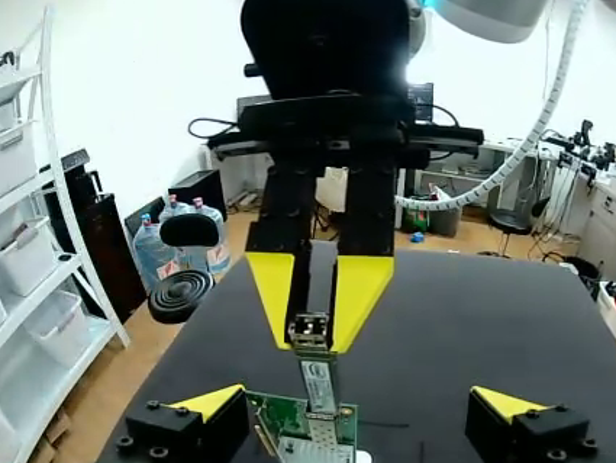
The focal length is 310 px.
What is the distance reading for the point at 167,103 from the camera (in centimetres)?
218.1

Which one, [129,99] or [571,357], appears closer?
[571,357]

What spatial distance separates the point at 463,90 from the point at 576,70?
1214mm

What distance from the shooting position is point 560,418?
50 mm

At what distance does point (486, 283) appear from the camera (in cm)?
44.7

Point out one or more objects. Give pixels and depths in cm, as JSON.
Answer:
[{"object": "optical module", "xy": [309, 336], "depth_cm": 11.8}, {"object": "end card", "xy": [315, 441], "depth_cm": 15.8}]

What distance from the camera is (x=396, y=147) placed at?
137 mm

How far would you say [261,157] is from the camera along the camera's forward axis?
10.635ft

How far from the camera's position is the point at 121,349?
139.6cm

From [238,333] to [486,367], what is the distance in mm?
333

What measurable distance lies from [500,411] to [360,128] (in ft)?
0.42

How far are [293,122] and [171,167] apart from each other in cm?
255.2

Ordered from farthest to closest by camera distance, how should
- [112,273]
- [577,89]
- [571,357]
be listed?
[577,89] → [112,273] → [571,357]

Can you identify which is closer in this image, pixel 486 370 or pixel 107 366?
pixel 486 370

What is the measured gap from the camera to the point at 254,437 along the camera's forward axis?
25.6 centimetres

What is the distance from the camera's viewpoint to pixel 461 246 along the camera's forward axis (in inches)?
82.53

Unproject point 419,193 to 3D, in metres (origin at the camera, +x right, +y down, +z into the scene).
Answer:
(0.876, -0.319, 2.311)

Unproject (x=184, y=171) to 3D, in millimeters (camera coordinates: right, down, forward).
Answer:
(-1091, -547, 2512)
